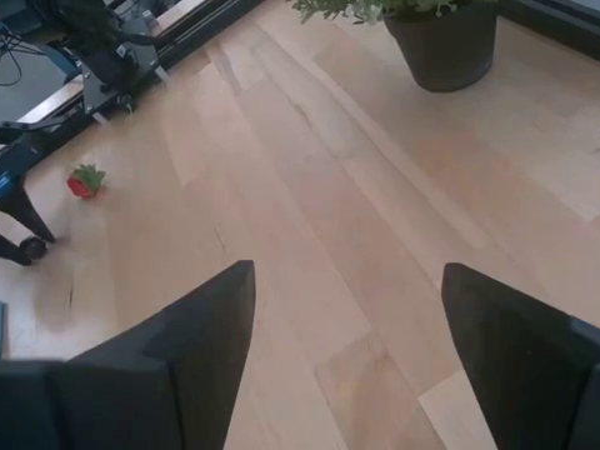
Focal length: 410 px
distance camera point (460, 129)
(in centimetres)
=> Roughly 31 cm.
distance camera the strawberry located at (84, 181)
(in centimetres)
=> Roughly 47 cm.
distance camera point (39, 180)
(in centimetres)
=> Roughly 57 cm.
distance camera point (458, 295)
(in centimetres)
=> Roughly 10 cm.
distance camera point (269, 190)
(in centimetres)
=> Roughly 36 cm.
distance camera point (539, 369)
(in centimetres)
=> Roughly 7 cm.
